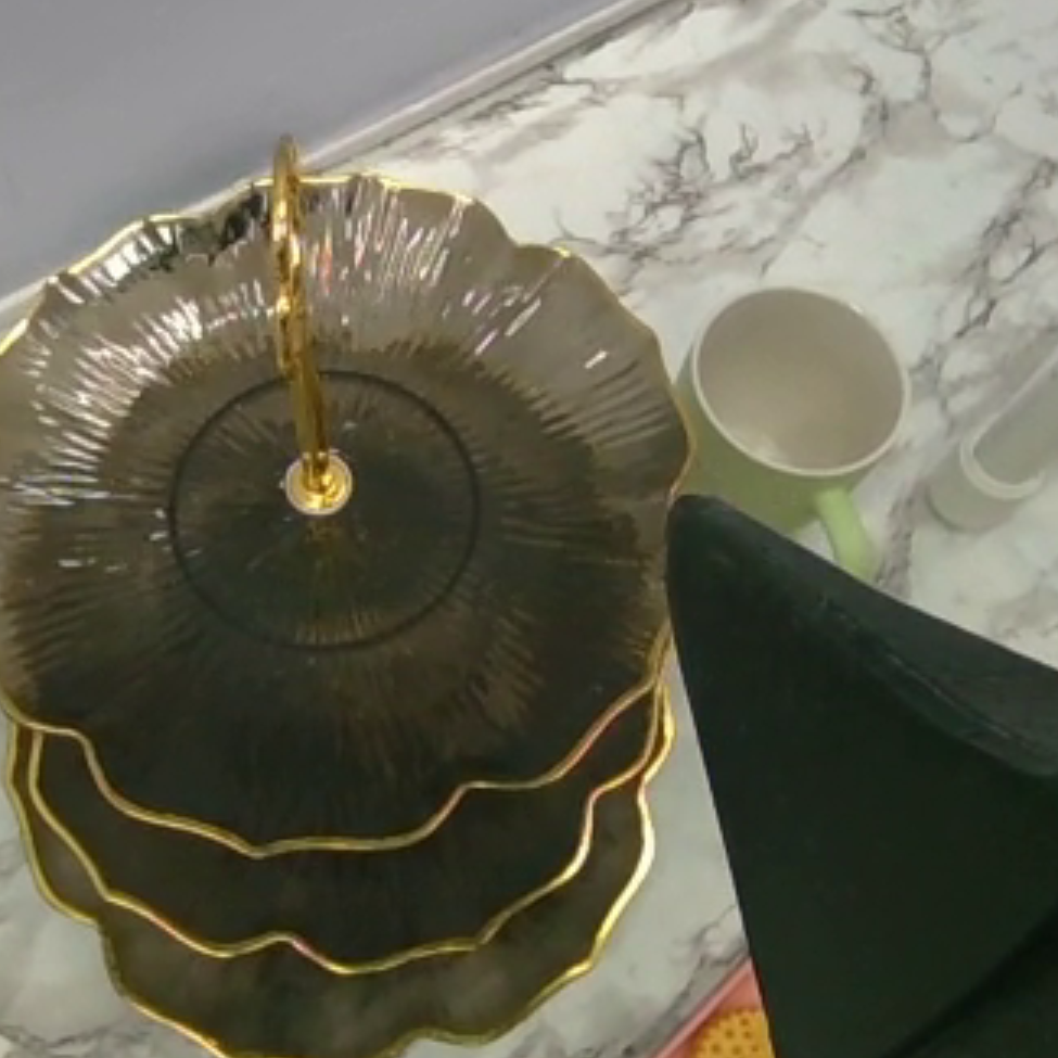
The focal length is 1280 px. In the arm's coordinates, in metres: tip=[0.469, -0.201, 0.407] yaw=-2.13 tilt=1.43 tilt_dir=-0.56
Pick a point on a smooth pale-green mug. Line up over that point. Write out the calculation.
Smooth pale-green mug: pixel (792, 385)
Spot straight below the gripper: (314, 790)
Gap right in the image ~ 0.187 m
Gap up in the image ~ 0.206 m
Image right, in the arm's axes = (cos(yaw), sin(yaw)) = (cos(-2.13), sin(-2.13)) = (-0.531, -0.848)
Image up, in the arm's axes = (-sin(yaw), cos(yaw)) = (0.848, -0.531)
Move = gap right * image right + gap up * image up = 0.187 * (-0.531, -0.848) + 0.206 * (0.848, -0.531) = (0.075, -0.268) m
Target = tip + move = (0.469, -0.201) + (0.075, -0.268) = (0.544, -0.469) m
Distance to move = sqrt(0.075**2 + (-0.268)**2) = 0.278 m
Already lined up (within 0.02 m)? 0.278 >= 0.02, so no
